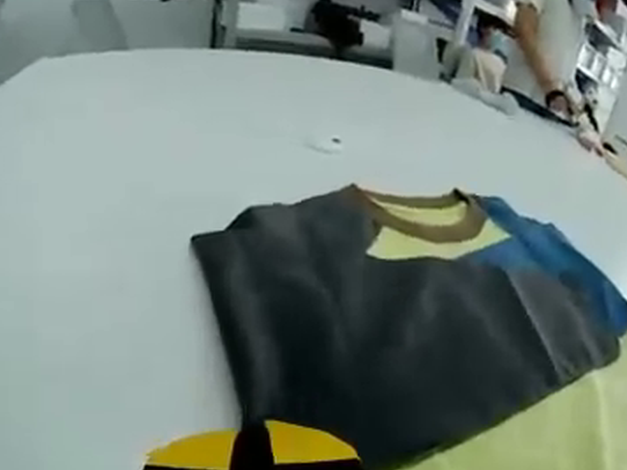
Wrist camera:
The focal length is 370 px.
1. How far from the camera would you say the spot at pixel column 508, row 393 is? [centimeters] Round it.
16 centimeters
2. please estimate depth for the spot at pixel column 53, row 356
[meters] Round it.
0.13 meters
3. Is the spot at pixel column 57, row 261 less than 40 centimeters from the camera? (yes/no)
yes
